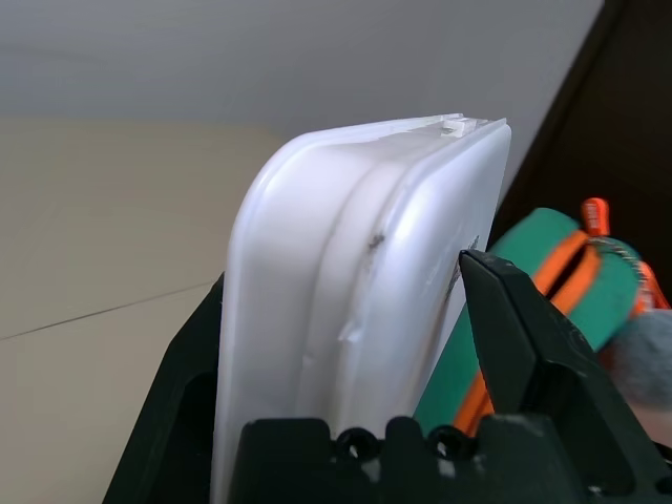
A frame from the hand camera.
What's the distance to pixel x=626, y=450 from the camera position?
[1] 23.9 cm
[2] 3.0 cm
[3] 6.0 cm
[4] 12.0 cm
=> [3] 6.0 cm
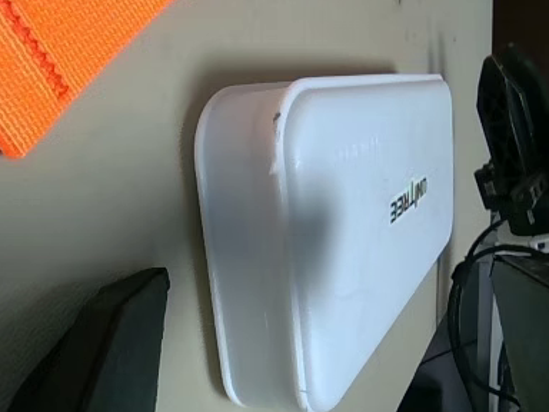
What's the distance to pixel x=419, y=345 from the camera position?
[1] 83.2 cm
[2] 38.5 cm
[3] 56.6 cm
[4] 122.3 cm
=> [2] 38.5 cm
